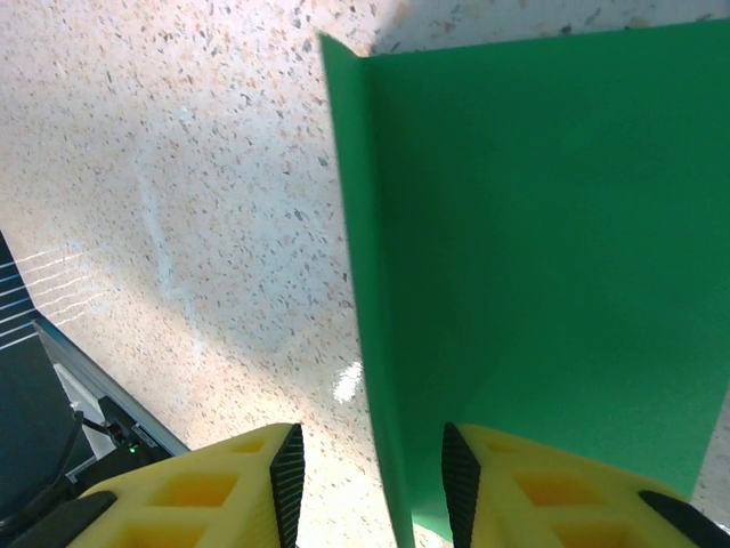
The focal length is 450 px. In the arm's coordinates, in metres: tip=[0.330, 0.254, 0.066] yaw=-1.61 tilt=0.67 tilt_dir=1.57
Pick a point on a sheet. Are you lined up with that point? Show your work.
Sheet: pixel (536, 228)
Going straight down, the gripper lands at: (489, 326)
Gap right in the image ≈ 0.009 m
Gap up in the image ≈ 0.032 m
Image right, in the arm's axes = (cos(yaw), sin(yaw)) = (cos(-1.61), sin(-1.61)) = (-0.039, -0.999)
Image up, in the arm's axes = (-sin(yaw), cos(yaw)) = (0.999, -0.039)
Move = gap right * image right + gap up * image up = 0.009 * (-0.039, -0.999) + 0.032 * (0.999, -0.039) = (0.032, -0.010) m
New position = tip + move = (0.330, 0.254) + (0.032, -0.010) = (0.362, 0.244) m
Distance to move = sqrt(0.032^2 + (-0.010)^2) = 0.034 m
Lined up (within 0.02 m)? 0.034 >= 0.02, so no
